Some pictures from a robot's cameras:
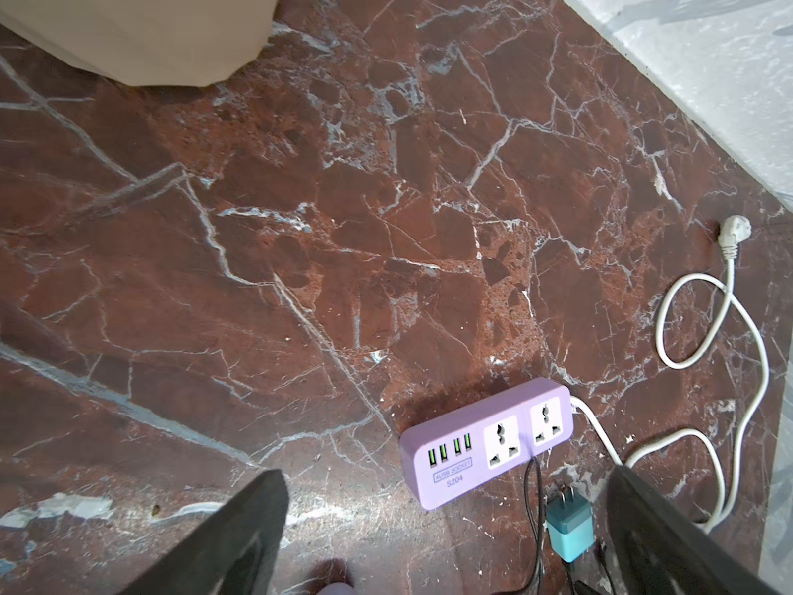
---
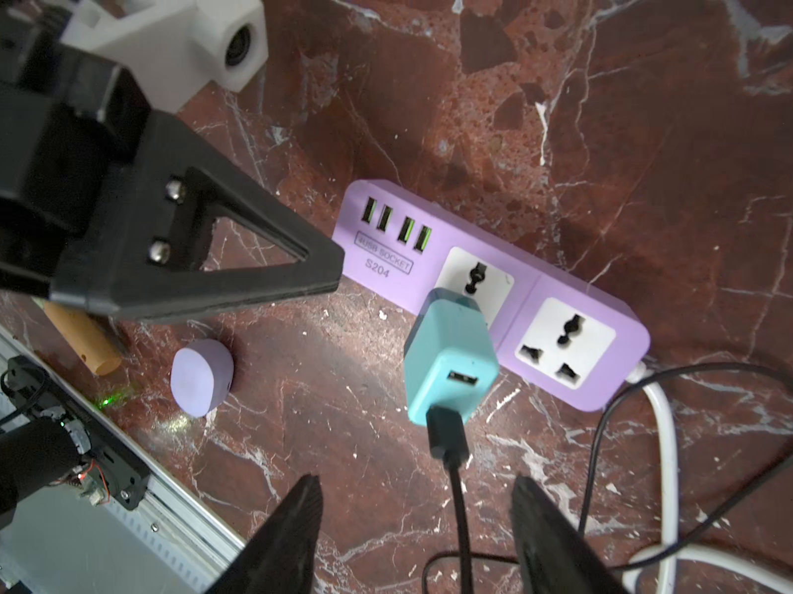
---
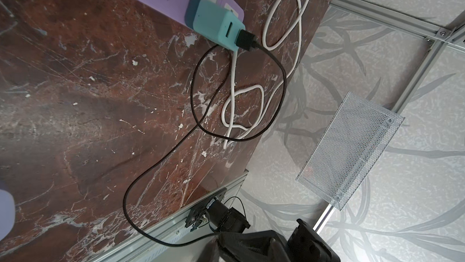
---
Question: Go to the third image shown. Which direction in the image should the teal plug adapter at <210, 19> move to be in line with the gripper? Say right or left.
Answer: right

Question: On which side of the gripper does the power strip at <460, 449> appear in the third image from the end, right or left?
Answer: right

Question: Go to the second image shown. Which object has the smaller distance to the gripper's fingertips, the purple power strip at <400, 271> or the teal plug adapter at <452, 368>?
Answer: the teal plug adapter

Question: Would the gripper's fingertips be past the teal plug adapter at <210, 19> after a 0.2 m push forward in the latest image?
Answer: yes

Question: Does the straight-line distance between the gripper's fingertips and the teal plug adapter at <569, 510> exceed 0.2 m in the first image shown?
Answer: yes

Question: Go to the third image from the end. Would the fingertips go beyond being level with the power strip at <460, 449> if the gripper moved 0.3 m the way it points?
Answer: yes

